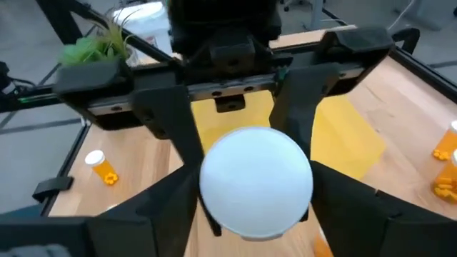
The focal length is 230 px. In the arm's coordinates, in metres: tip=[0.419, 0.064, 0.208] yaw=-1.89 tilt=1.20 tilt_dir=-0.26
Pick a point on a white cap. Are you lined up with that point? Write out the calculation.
White cap: pixel (255, 175)
Going straight down, the gripper lands at: (252, 169)
Error right in the image ≈ 0.002 m
Error up in the image ≈ -0.011 m
Image right, in the arm's axes = (cos(yaw), sin(yaw)) = (cos(-1.89), sin(-1.89)) = (-0.314, -0.949)
Image up, in the arm's axes = (-sin(yaw), cos(yaw)) = (0.949, -0.314)
Move = error right × image right + error up × image up = 0.002 × (-0.314, -0.949) + (-0.011) × (0.949, -0.314) = (-0.011, 0.002) m
New position = tip + move = (0.419, 0.064) + (-0.011, 0.002) = (0.408, 0.066) m
Distance to move = √((-0.011)² + 0.002²) = 0.011 m
Lined up (within 0.02 m)? 0.011 < 0.02, so yes
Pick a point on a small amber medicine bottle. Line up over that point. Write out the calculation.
Small amber medicine bottle: pixel (446, 146)
Going straight down, the gripper lands at: (252, 169)
Error right in the image ≈ 0.276 m
Error up in the image ≈ 0.161 m
Image right, in the arm's axes = (cos(yaw), sin(yaw)) = (cos(-1.89), sin(-1.89)) = (-0.314, -0.949)
Image up, in the arm's axes = (-sin(yaw), cos(yaw)) = (0.949, -0.314)
Move = error right × image right + error up × image up = 0.276 × (-0.314, -0.949) + 0.161 × (0.949, -0.314) = (0.066, -0.312) m
New position = tip + move = (0.419, 0.064) + (0.066, -0.312) = (0.485, -0.248) m
Distance to move = √(0.066² + (-0.312)²) = 0.319 m
Lined up already (within 0.02 m)? 0.319 ≥ 0.02, so no
